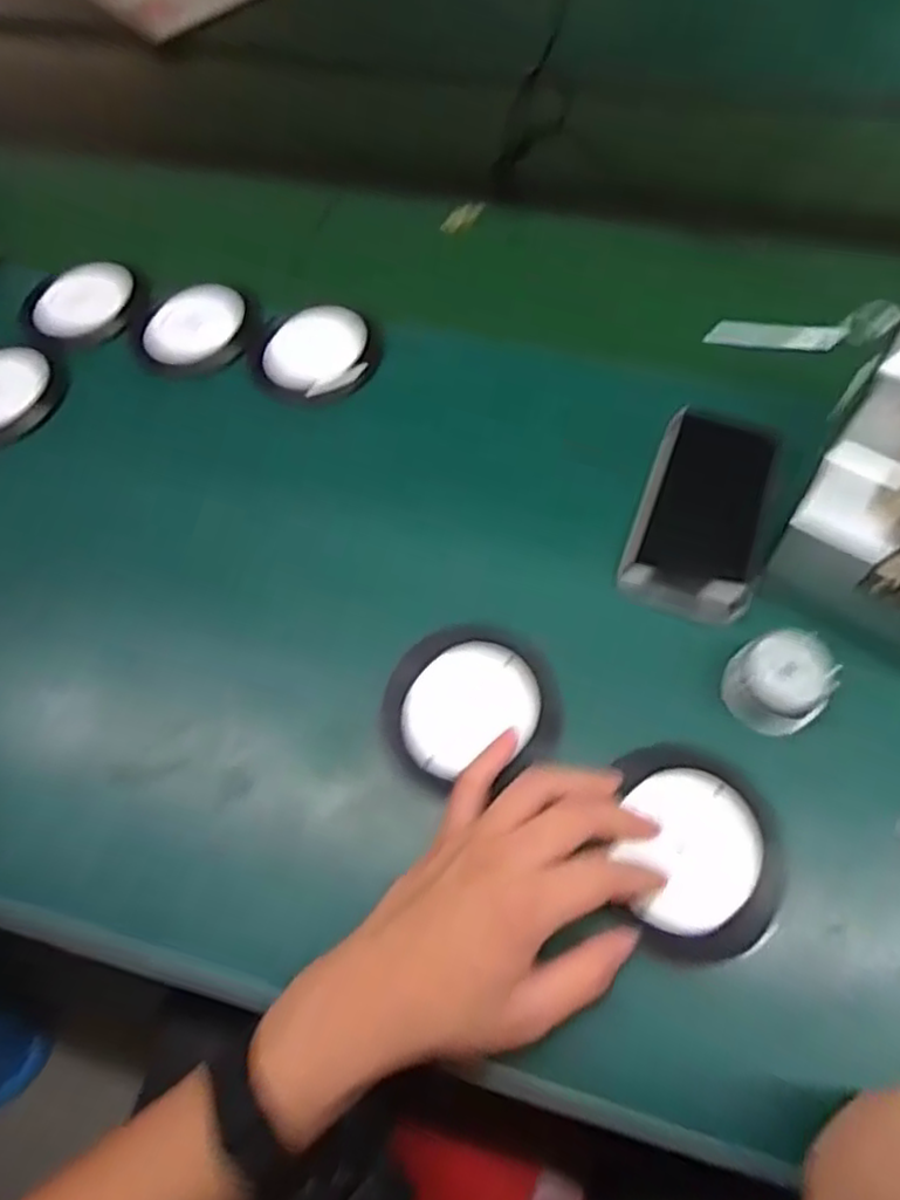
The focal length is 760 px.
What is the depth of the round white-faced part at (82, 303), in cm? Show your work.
Edge pixels: (30, 303), (133, 303)
True size ≈ 8.4 cm
Size in pixels = 133 - 30 = 103 px
Depth = focal length * true size / size in pixels = 760 * 8.4 / 103 = 62.0 cm
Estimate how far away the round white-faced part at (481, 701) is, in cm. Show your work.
Edge pixels: (381, 711), (559, 711)
True size ≈ 10.1 cm
Size in pixels = 559 - 381 = 178 px
Depth = focal length * true size / size in pixels = 760 * 10.1 / 178 = 43.1 cm
